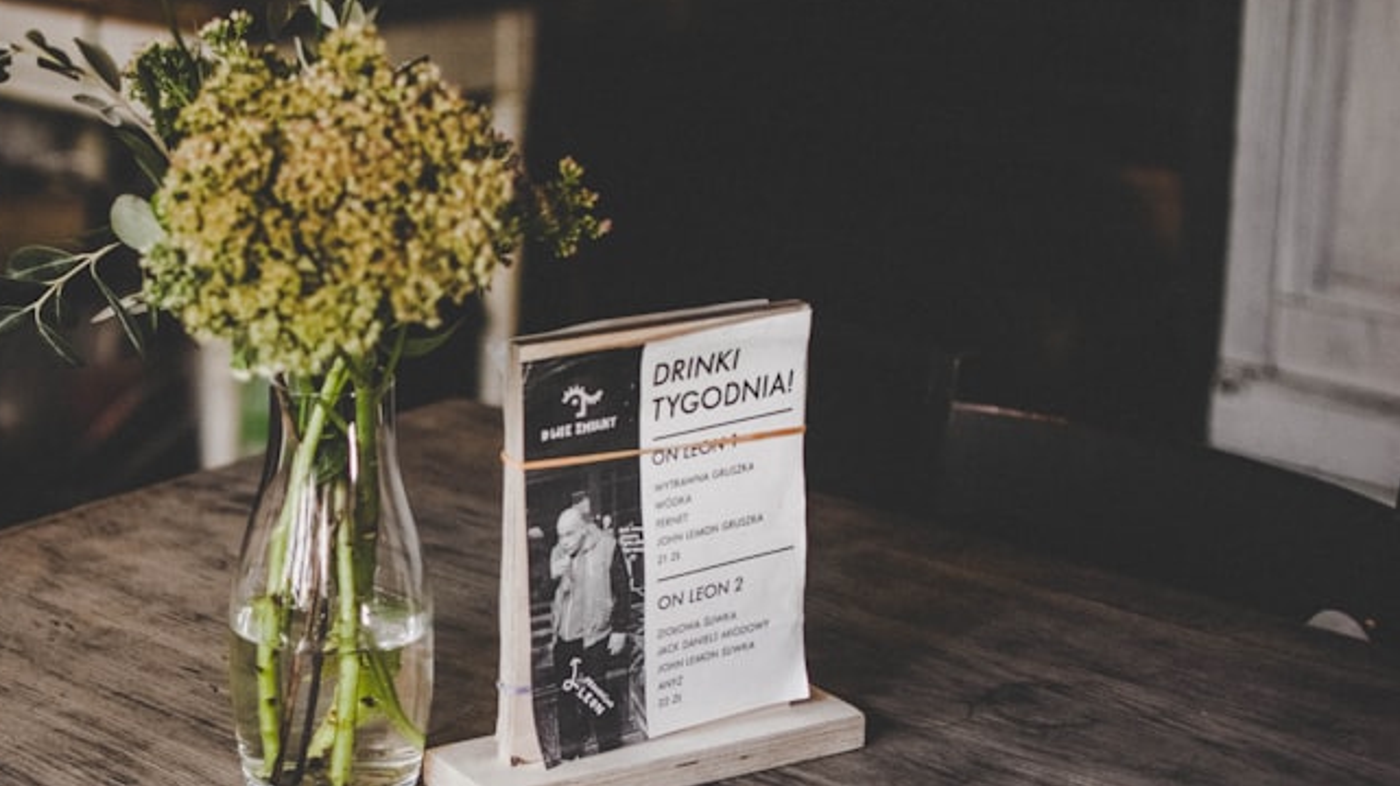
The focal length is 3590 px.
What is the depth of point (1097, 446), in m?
1.984
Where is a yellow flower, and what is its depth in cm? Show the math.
Location: (326, 204)
Edges: (147, 278), (501, 138)
Size in pixels = √((501 − 147)² + (278 − 138)²) = 381 px
Physical size ≈ 15.3 cm
Depth = focal length × physical size / size in pixels = 3590 × 15.3 / 381 = 144.2 cm
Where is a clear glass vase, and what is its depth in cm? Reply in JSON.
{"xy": [333, 610], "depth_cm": 155.7}
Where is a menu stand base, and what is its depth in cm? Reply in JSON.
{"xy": [641, 765], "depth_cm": 159.4}
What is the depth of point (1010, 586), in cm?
185.3
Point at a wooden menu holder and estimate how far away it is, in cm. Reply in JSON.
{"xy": [684, 520], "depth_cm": 159.2}
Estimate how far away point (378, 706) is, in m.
1.575
